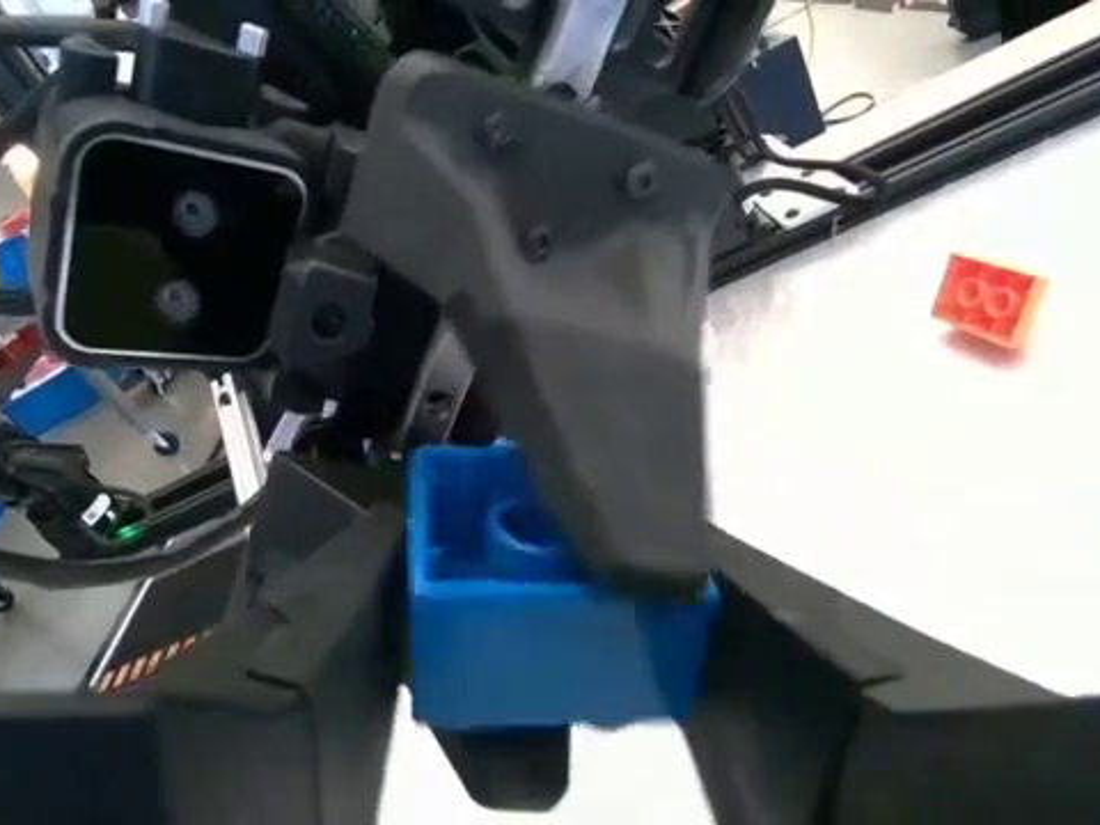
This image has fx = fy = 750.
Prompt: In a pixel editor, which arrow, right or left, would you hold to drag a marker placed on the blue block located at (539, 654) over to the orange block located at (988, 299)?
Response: Right.

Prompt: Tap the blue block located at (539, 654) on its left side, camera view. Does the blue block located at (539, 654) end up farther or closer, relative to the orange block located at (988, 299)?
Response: Closer.

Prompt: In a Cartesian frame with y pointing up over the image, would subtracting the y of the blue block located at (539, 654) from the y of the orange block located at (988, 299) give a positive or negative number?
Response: Positive.

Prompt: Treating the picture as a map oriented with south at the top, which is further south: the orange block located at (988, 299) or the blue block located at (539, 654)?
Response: The orange block.

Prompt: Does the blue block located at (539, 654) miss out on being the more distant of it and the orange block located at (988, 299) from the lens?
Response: Yes.

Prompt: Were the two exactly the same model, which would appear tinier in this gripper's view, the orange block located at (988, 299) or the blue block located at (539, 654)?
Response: The orange block.

